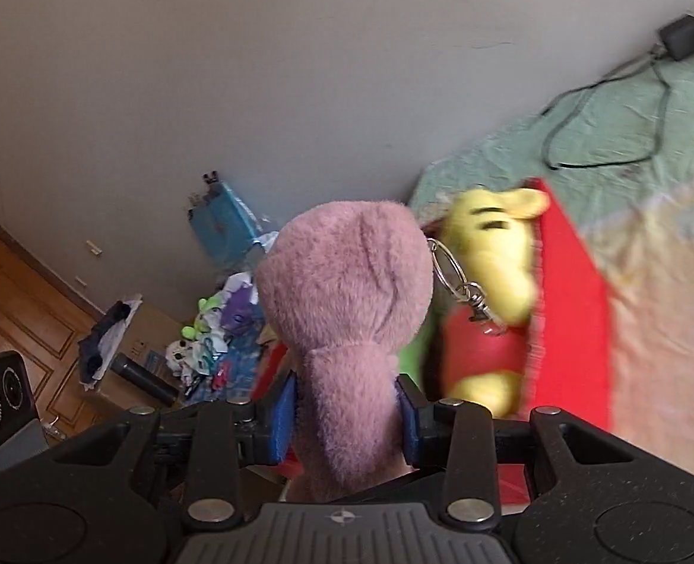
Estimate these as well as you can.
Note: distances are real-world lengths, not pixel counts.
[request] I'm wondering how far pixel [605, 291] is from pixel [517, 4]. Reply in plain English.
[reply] Just about 43.2 cm.
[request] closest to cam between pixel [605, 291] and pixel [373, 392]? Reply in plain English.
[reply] Pixel [373, 392] is the nearer one.
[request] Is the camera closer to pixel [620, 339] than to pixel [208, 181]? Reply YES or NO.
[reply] YES
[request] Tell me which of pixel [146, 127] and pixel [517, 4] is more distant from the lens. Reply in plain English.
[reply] It would be pixel [146, 127].
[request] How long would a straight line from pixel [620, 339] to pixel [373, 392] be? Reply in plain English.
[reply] Best guess: 26.5 cm.
